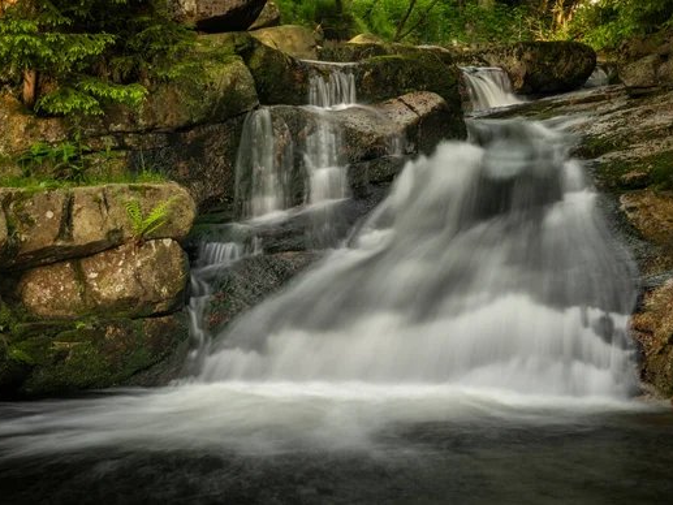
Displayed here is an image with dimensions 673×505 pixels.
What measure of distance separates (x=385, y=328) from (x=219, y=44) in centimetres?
527

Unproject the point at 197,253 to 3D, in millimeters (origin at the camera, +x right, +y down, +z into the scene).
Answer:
(-1735, 8, 7374)

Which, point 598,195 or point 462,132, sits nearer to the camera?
point 598,195

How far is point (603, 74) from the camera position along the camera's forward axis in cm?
1544

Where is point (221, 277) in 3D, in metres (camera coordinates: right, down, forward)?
(-1.34, 0.30, 6.93)

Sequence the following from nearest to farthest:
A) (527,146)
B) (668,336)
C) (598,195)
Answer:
(668,336), (598,195), (527,146)

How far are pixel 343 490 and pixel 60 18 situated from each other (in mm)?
6233

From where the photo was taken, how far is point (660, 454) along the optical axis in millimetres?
3687

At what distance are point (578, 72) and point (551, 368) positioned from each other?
11.3m

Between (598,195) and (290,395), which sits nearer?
(290,395)

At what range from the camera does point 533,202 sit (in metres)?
8.39

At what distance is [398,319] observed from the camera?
6454 mm

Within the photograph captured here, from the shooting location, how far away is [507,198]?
8632 mm

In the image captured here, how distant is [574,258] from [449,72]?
5694mm

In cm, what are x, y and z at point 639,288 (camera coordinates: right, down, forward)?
(295, 35, 581)

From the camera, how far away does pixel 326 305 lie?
6.78m

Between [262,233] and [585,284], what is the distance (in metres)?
3.82

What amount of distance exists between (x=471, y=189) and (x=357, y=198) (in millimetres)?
1741

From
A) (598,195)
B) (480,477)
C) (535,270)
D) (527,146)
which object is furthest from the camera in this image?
(527,146)

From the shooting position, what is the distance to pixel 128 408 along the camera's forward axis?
201 inches

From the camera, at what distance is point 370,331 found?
6.36 m

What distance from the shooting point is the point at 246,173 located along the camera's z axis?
8438 mm

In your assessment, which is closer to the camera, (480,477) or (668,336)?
(480,477)
